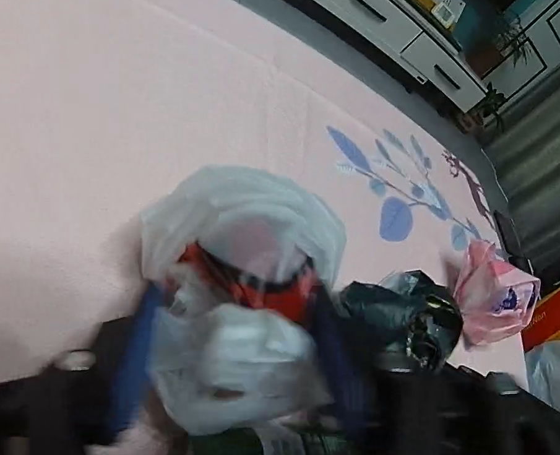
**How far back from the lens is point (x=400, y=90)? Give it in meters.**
Its depth is about 1.826 m.

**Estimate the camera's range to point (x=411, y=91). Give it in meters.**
It's 1.939 m away.

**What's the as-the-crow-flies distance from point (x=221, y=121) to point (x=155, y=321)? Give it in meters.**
~0.148 m

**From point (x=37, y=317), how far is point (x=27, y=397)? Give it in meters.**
They're about 0.062 m apart.

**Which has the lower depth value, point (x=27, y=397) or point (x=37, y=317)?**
Point (x=27, y=397) is closer.

